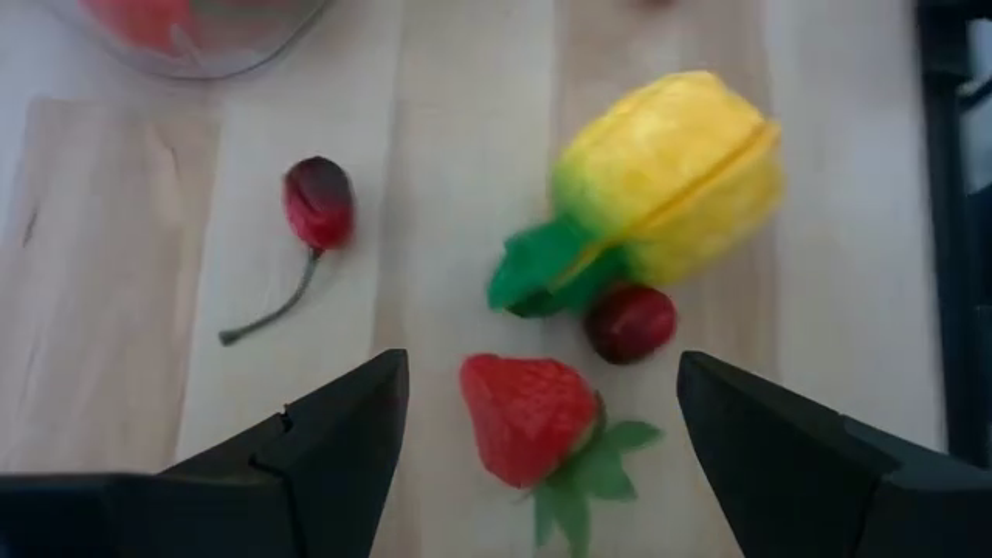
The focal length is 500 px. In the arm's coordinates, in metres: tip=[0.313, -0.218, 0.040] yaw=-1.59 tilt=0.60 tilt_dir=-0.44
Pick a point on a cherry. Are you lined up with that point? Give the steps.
Cherry: pixel (630, 321)
Where the gripper would land if lowered straight down: (532, 372)
Error right in the image ~ 0.028 m
Error up in the image ~ 0.013 m
Image right, in the arm's axes = (cos(yaw), sin(yaw)) = (cos(-1.59), sin(-1.59)) = (-0.019, -1.000)
Image up, in the arm's axes = (-sin(yaw), cos(yaw)) = (1.000, -0.019)
Move = error right * image right + error up * image up = 0.028 * (-0.019, -1.000) + 0.013 * (1.000, -0.019) = (0.012, -0.028) m
Target = tip + move = (0.313, -0.218) + (0.012, -0.028) = (0.325, -0.246) m
Distance to move = sqrt(0.012**2 + (-0.028)**2) = 0.030 m
Lined up (within 0.02 m)? 0.030 >= 0.02, so no
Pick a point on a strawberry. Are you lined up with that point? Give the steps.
Strawberry: pixel (523, 417)
Where the gripper would land if lowered straight down: (532, 372)
Error right in the image ~ -0.003 m
Error up in the image ~ -0.010 m
Image right, in the arm's axes = (cos(yaw), sin(yaw)) = (cos(-1.59), sin(-1.59)) = (-0.019, -1.000)
Image up, in the arm's axes = (-sin(yaw), cos(yaw)) = (1.000, -0.019)
Move = error right * image right + error up * image up = -0.003 * (-0.019, -1.000) + (-0.010) * (1.000, -0.019) = (-0.010, 0.003) m
Target = tip + move = (0.313, -0.218) + (-0.010, 0.003) = (0.303, -0.215) m
Distance to move = sqrt((-0.010)**2 + 0.003**2) = 0.010 m
Lined up (within 0.02 m)? 0.010 < 0.02, so yes
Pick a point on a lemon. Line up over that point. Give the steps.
Lemon: pixel (673, 163)
Where the gripper would land if lowered straight down: (532, 372)
Error right in the image ~ 0.025 m
Error up in the image ~ 0.044 m
Image right, in the arm's axes = (cos(yaw), sin(yaw)) = (cos(-1.59), sin(-1.59)) = (-0.019, -1.000)
Image up, in the arm's axes = (-sin(yaw), cos(yaw)) = (1.000, -0.019)
Move = error right * image right + error up * image up = 0.025 * (-0.019, -1.000) + 0.044 * (1.000, -0.019) = (0.044, -0.026) m
Target = tip + move = (0.313, -0.218) + (0.044, -0.026) = (0.357, -0.244) m
Distance to move = sqrt(0.044**2 + (-0.026)**2) = 0.051 m
Already lined up (within 0.02 m)? 0.051 >= 0.02, so no
